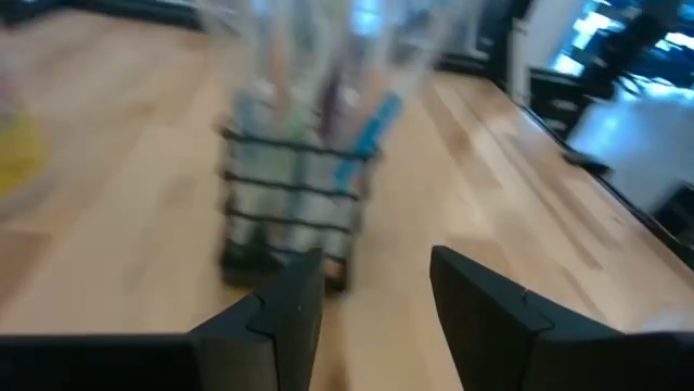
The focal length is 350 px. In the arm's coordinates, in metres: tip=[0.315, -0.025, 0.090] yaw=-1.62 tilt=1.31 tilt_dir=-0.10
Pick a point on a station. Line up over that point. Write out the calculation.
Station: pixel (293, 212)
Going straight down, the gripper lands: below the picture
Offset right in the picture ~ -0.033 m
Offset up in the picture ~ 0.066 m
Picture right, in the arm's axes = (cos(yaw), sin(yaw)) = (cos(-1.62), sin(-1.62)) = (-0.049, -0.999)
Picture up, in the arm's axes = (-sin(yaw), cos(yaw)) = (0.999, -0.049)
Move = offset right * picture right + offset up * picture up = -0.033 * (-0.049, -0.999) + 0.066 * (0.999, -0.049) = (0.068, 0.030) m
Target = tip + move = (0.315, -0.025) + (0.068, 0.030) = (0.383, 0.005) m
Distance to move = sqrt(0.068**2 + 0.030**2) = 0.074 m
Lined up to begin with (within 0.02 m)? 0.074 >= 0.02, so no
